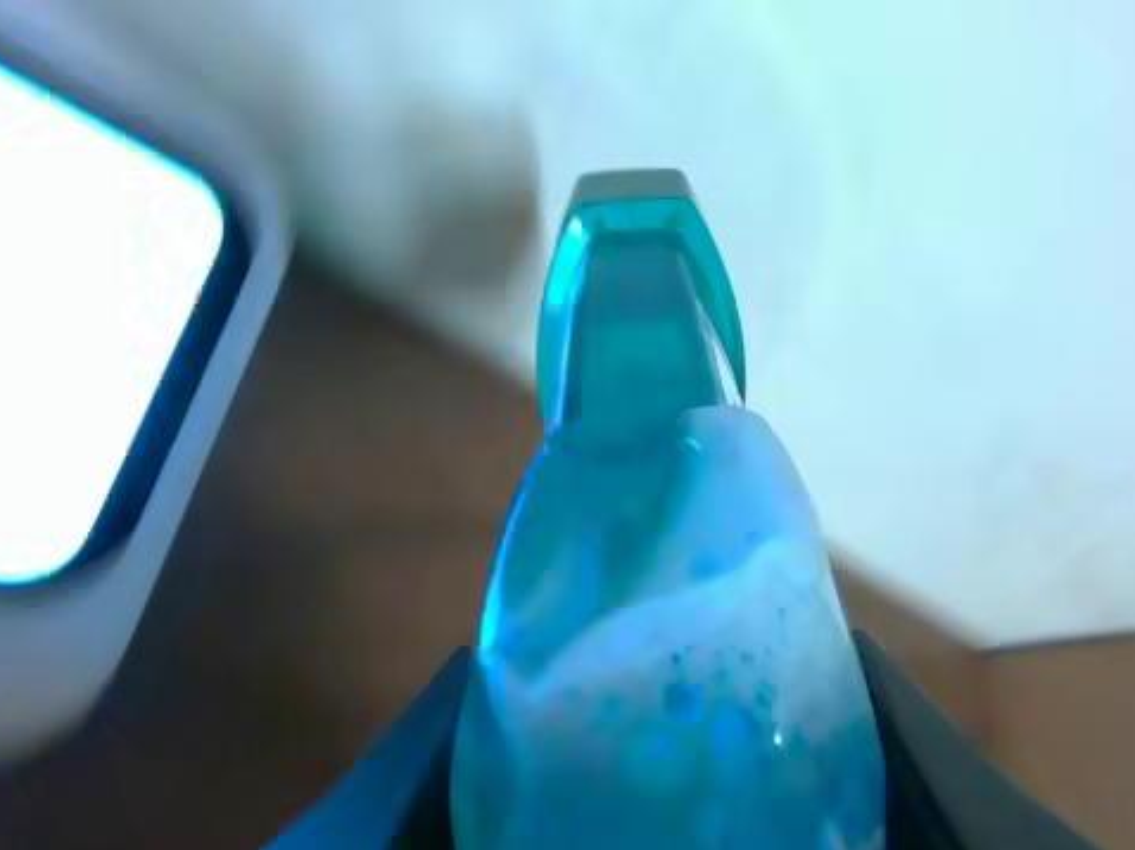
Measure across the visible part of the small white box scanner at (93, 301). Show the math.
Real size ~ 11.5 cm
Endpoints: (93, 62), (93, 701)
Size in pixels = 701 - 62 = 639 px
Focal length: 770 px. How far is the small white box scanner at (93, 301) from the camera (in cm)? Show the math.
Depth = focal length * real size / size in pixels = 770 * 11.5 / 639 = 13.9 cm
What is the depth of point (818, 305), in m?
0.276
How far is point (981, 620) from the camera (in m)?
0.638
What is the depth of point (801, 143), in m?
0.213
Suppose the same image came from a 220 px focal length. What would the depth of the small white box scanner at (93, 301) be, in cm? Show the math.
Depth = focal length * real size / size in pixels = 220 * 11.5 / 639 = 4.0 cm
